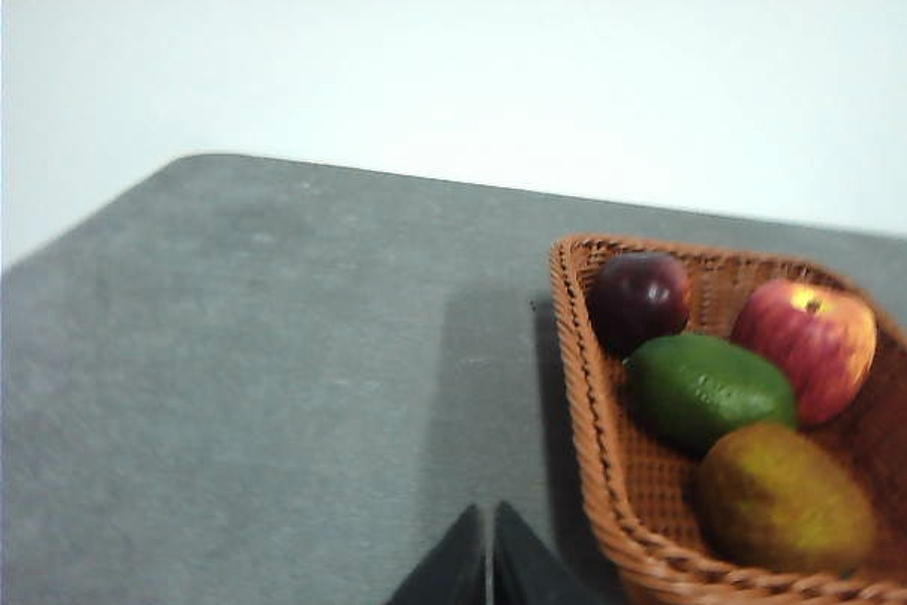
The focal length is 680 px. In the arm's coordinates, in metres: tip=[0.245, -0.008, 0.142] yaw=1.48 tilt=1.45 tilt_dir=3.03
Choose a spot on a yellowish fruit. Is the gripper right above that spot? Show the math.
Yellowish fruit: pixel (786, 497)
Going straight down, the gripper lands: below the picture
Offset right in the picture ≈ 0.120 m
Offset up in the picture ≈ 0.106 m
Picture right, in the arm's axes = (cos(yaw), sin(yaw)) = (cos(1.48), sin(1.48)) = (0.091, 0.996)
Picture up, in the arm's axes = (-sin(yaw), cos(yaw)) = (-0.996, 0.091)
Move = offset right * picture right + offset up * picture up = 0.120 * (0.091, 0.996) + 0.106 * (-0.996, 0.091) = (-0.095, 0.129) m
Target = tip + move = (0.245, -0.008) + (-0.095, 0.129) = (0.150, 0.121) m
Length of the move = sqrt((-0.095)^2 + 0.129^2) = 0.160 m
Lined up (within 0.02 m)? 0.160 >= 0.02, so no
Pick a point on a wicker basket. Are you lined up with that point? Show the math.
Wicker basket: pixel (600, 450)
Going straight down, the gripper lands: below the picture
Offset right in the picture ≈ 0.049 m
Offset up in the picture ≈ 0.113 m
Picture right, in the arm's axes = (cos(yaw), sin(yaw)) = (cos(1.48), sin(1.48)) = (0.091, 0.996)
Picture up, in the arm's axes = (-sin(yaw), cos(yaw)) = (-0.996, 0.091)
Move = offset right * picture right + offset up * picture up = 0.049 * (0.091, 0.996) + 0.113 * (-0.996, 0.091) = (-0.108, 0.059) m
Target = tip + move = (0.245, -0.008) + (-0.108, 0.059) = (0.137, 0.051) m
Length of the move = sqrt((-0.108)^2 + 0.059^2) = 0.123 m
Lined up (within 0.02 m)? 0.123 >= 0.02, so no
